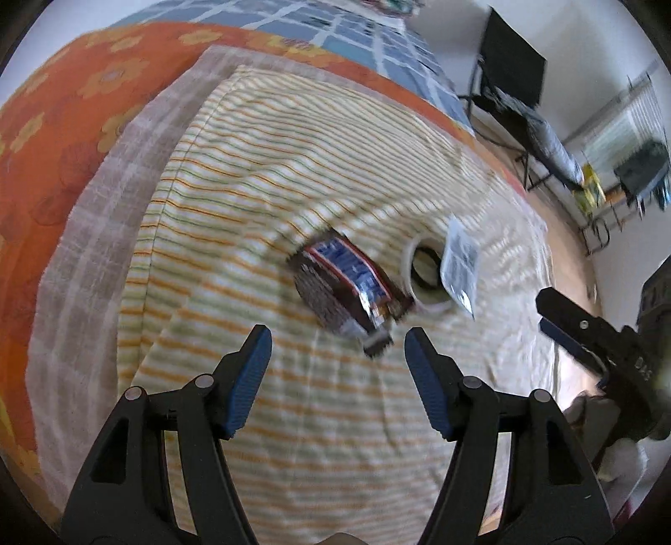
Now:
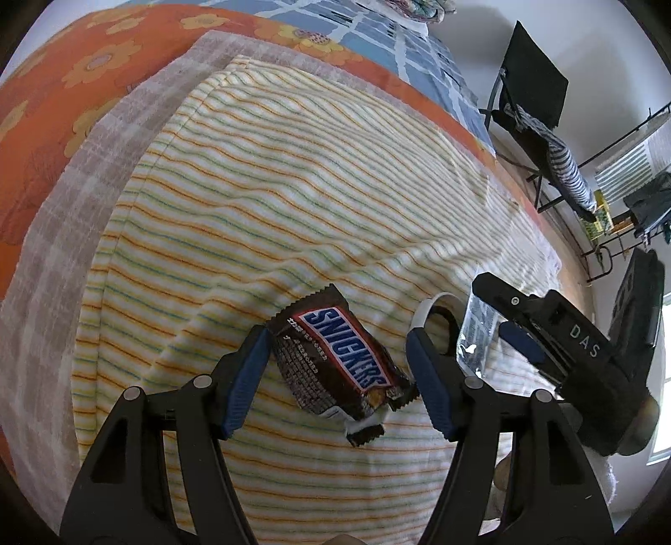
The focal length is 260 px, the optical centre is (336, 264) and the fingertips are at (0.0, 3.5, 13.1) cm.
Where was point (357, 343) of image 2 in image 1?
[360, 265]
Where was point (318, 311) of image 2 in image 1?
[326, 240]
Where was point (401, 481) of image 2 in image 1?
[413, 403]
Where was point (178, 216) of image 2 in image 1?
[212, 185]
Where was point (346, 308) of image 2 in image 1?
[347, 240]
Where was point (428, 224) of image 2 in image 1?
[407, 186]
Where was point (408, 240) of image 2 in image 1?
[391, 197]
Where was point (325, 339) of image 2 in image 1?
[335, 265]
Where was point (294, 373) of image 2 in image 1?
[313, 293]
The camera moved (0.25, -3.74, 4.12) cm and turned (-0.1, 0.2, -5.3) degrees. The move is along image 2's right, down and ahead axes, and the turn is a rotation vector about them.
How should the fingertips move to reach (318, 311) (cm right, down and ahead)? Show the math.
Same point in image 1: (326, 240)
Lens distortion: small
Corrected for the turn = (326, 240) rotated by (0.1, -0.2, 5.3) degrees = (327, 239)
Disparity in y = 239 - 311 = -72 px
Pixels from centre = 239 - 264 = -25 px
Depth = (focal length × move down - pixels from centre × move ahead) / disparity = (260 × (-3.74) - (-25) × 4.12) / (-72) = (-972.4 - (-103)) / (-72) = -869.4 / (-72) = 12.1 cm
Right of the camera = (x - centre x) × depth / focal length = (318 - 336) × 12.1 / 260 = -0.8 cm
Down from the camera = (y - centre y) × depth / focal length = (311 - 264) × 12.1 / 260 = 2.2 cm
Offset = (right, down, depth) - fingertips = (-0.8, 2.2, 12.1) - (0.0, 3.5, 13.1) = (-0.8, -1.3, -1.0) cm
Would closing now pinch that exact spot? maybe
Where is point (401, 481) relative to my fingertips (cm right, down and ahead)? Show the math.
Same point in image 1: (413, 403)
Lens distortion: too large to triangulate
Estimated depth ≈ 12.2 cm
Right of the camera ≈ 4.3 cm
Down from the camera ≈ 14.3 cm
Offset = (right, down, depth) - fingertips = (4.3, 14.3, 12.2) - (0.0, 3.5, 13.1) = (4.3, 10.8, -0.9) cm
Would closing now pinch that exact spot? no
